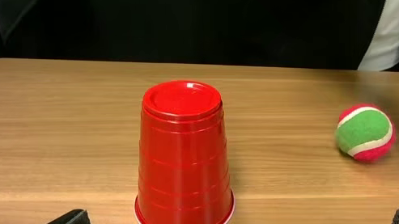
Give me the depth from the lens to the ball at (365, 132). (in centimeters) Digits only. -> 35.0
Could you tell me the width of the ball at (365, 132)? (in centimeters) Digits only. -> 6.4
